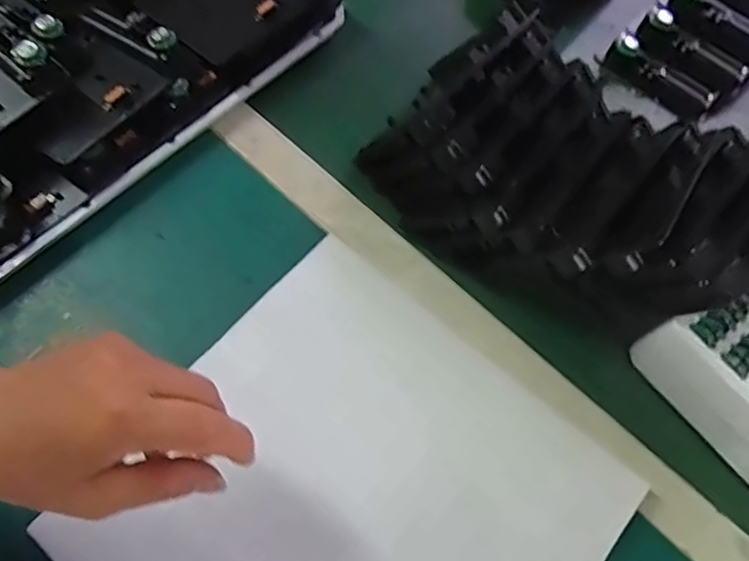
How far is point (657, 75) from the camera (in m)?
0.538
